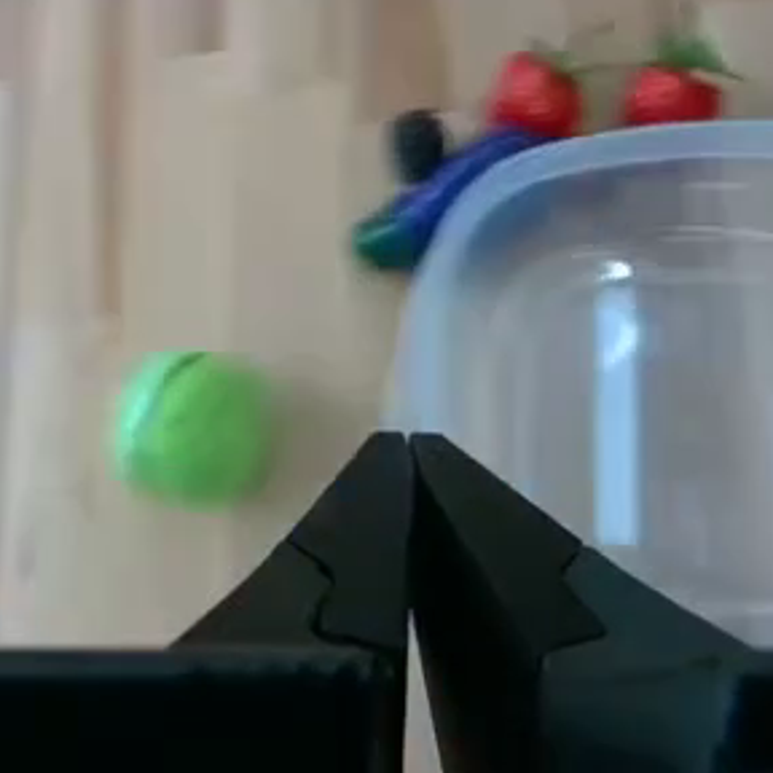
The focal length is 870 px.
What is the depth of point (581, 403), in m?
0.284
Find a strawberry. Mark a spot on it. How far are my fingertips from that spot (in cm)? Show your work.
Where the fingertips would meet: at (423, 480), depth ≈ 11.0 cm
Strawberry: at (535, 92), depth ≈ 29.9 cm
Forward = object depth − fingertip depth = 29.9 − 11.0 = 18.9 cm
Right of the fingertips ≈ 5.6 cm
Down from the fingertips ≈ -10.0 cm
Total distance = √(forward² + right² + down²) = √(18.9² + 5.6² + (-10.0)²) = 22.1 cm
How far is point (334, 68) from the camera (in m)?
0.350
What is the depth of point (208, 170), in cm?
34.6
